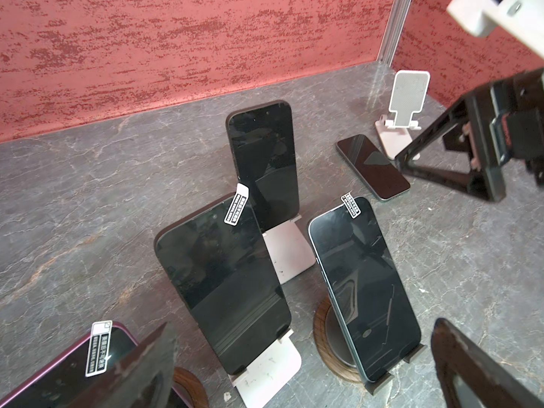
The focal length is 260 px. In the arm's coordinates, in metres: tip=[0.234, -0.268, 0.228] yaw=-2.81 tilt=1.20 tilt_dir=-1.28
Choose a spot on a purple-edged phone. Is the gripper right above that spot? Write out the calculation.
Purple-edged phone: at (56, 384)
Going straight down, the gripper lands at: (282, 400)
Gap right in the picture ~ -0.135 m
Gap up in the picture ~ -0.003 m
Picture right, in the arm's axes = (cos(yaw), sin(yaw)) = (cos(-2.81), sin(-2.81)) = (-0.946, -0.326)
Picture up, in the arm's axes = (-sin(yaw), cos(yaw)) = (0.326, -0.946)
Move = gap right * picture right + gap up * picture up = -0.135 * (-0.946, -0.326) + (-0.003) * (0.326, -0.946) = (0.127, 0.047) m
Goal = tip + move = (0.234, -0.268) + (0.127, 0.047) = (0.361, -0.221) m
Distance to move = sqrt(0.127**2 + 0.047**2) = 0.135 m
Lined up (within 0.02 m)? 0.135 >= 0.02, so no
